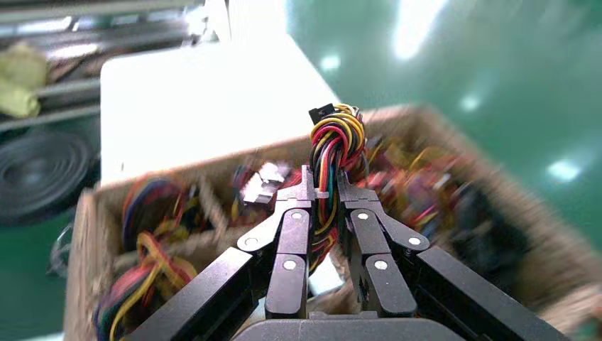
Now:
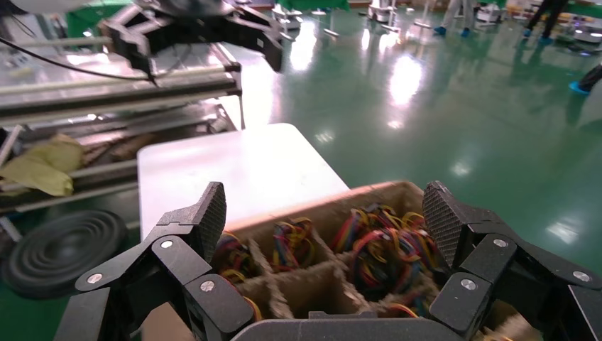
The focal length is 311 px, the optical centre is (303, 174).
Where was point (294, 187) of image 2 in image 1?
[284, 113]
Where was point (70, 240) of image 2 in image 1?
[33, 166]
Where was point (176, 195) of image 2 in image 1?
[143, 117]
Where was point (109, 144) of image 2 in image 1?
[81, 57]
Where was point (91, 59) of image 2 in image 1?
out of view
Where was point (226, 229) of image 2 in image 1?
[169, 169]
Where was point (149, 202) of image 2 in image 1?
[111, 125]
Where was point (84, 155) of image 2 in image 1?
[51, 70]
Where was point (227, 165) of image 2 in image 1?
[206, 84]
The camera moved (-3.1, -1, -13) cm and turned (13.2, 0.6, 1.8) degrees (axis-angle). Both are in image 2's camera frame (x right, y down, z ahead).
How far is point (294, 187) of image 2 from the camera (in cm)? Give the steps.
Match in image 1: (284, 113)
Lens distortion: small
With the camera's turn undone = (284, 113) rotated by (-13.2, -0.6, -1.8) degrees = (280, 186)
Disparity in x = 280 − 294 = -14 px
Pixels from centre = 280 − 303 = -23 px
Depth = (focal length × move right − pixels from centre × move ahead) ÷ disparity = (311 × (-3.1) − (-23) × (-13)) ÷ (-14) = (-964.1 − 299) ÷ (-14) = -1263.1 ÷ (-14) = 90.2 cm
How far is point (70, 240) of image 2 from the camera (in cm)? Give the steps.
Match in image 1: (33, 166)
Lens distortion: small
With the camera's turn undone = (33, 166) rotated by (-13.2, -0.6, -1.8) degrees = (22, 248)
Disparity in x = 22 − 70 = -48 px
Pixels from centre = 22 − 303 = -281 px
Depth = (focal length × move right − pixels from centre × move ahead) ÷ disparity = (311 × (-3.1) − (-281) × (-13)) ÷ (-48) = (-964.1 − 3653) ÷ (-48) = -4617.1 ÷ (-48) = 96.2 cm
